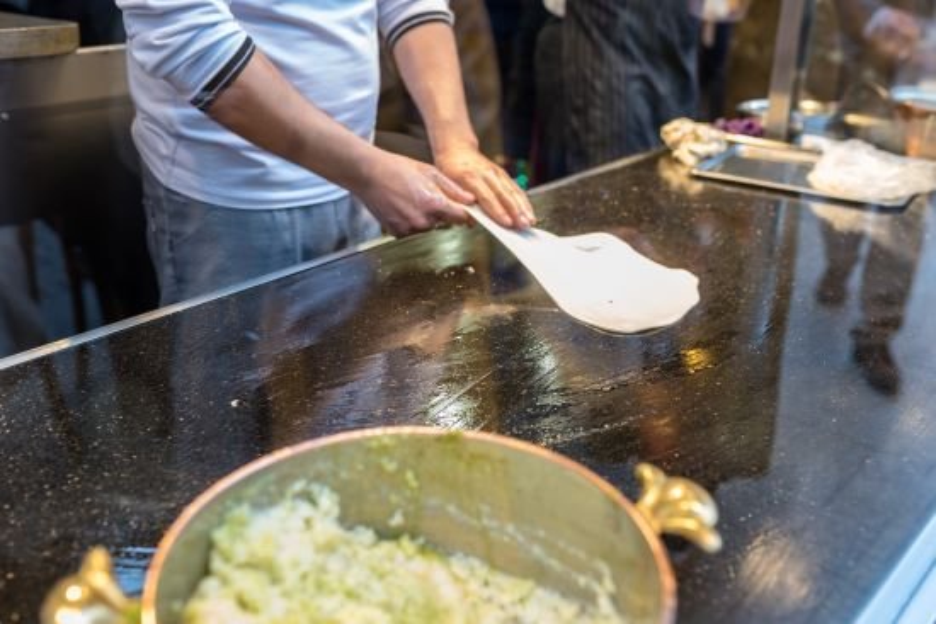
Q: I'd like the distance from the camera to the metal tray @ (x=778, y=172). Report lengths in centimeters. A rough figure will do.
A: 269 centimetres.
